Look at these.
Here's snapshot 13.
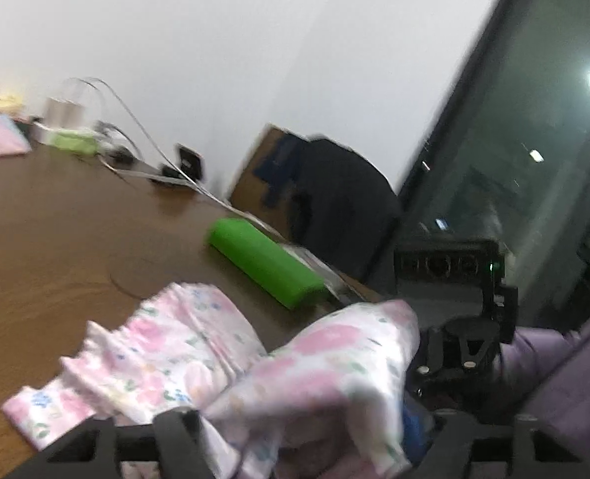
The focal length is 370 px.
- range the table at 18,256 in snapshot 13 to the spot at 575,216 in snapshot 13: 159cm
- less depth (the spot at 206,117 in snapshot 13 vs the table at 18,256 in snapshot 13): the table at 18,256 in snapshot 13
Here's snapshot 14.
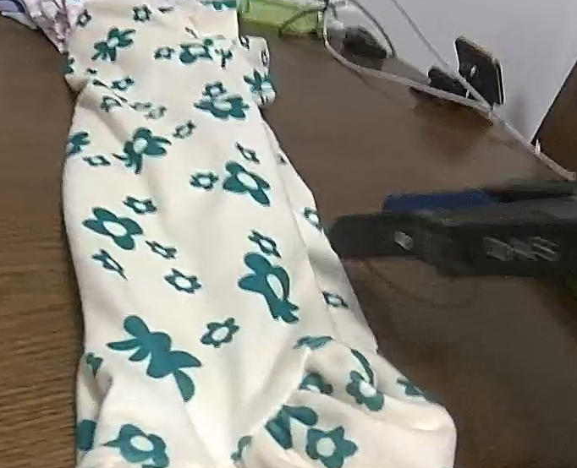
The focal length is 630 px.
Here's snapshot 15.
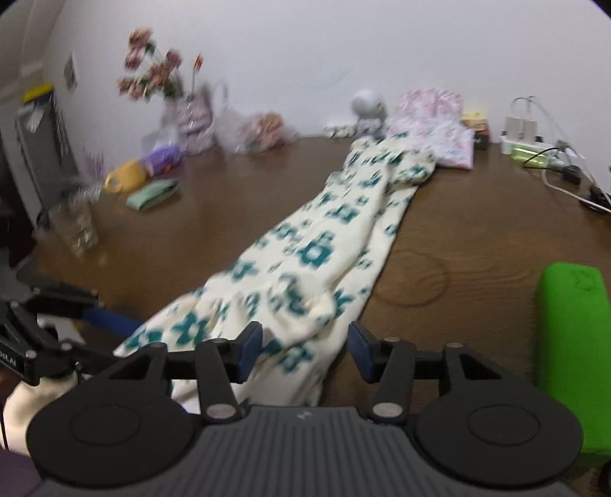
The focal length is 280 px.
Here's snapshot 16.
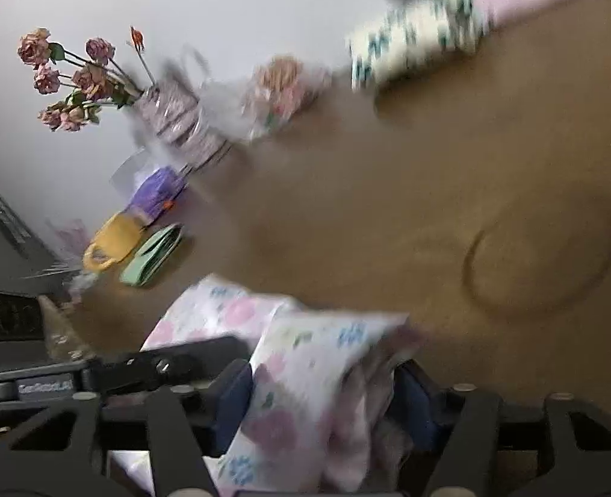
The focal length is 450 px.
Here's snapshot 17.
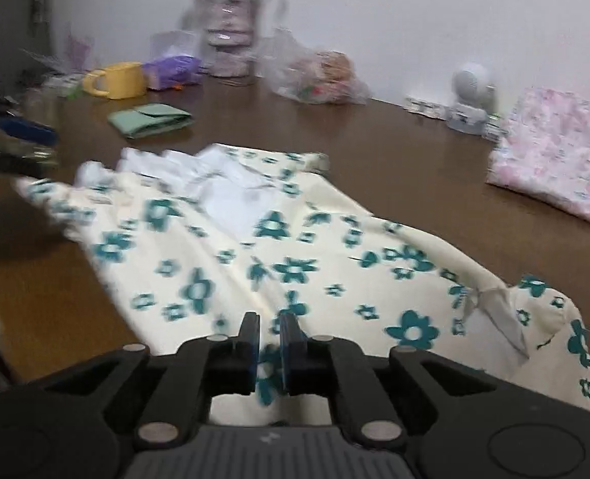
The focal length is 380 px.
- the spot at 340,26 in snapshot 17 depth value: 80cm
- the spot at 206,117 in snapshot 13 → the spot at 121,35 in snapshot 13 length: 46cm
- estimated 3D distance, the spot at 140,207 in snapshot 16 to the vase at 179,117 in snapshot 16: 26cm
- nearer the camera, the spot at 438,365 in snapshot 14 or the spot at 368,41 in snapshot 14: the spot at 438,365 in snapshot 14
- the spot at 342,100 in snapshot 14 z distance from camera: 55cm
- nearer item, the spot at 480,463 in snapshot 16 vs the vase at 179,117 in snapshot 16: the spot at 480,463 in snapshot 16
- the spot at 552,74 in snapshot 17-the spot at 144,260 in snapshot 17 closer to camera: the spot at 144,260 in snapshot 17
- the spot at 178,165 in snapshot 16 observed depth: 113cm
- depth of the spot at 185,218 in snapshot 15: 45cm
